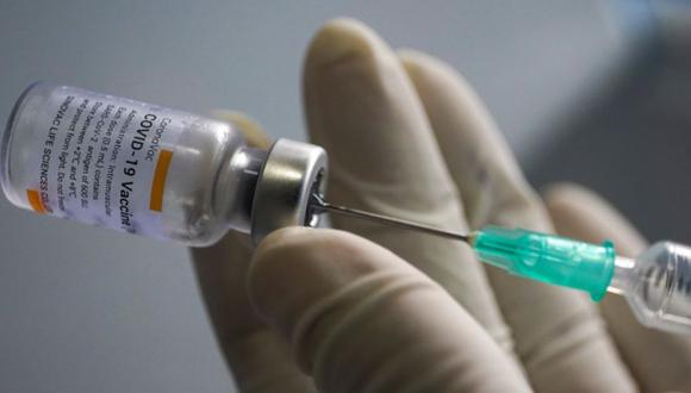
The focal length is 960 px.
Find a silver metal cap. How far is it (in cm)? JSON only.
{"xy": [287, 187], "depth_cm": 11.5}
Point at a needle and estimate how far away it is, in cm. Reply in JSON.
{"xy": [383, 219], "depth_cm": 12.3}
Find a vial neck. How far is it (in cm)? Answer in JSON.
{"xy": [238, 187], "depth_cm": 11.8}
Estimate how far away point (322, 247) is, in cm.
11.4
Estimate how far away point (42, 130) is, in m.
0.115
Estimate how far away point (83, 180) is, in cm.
11.4
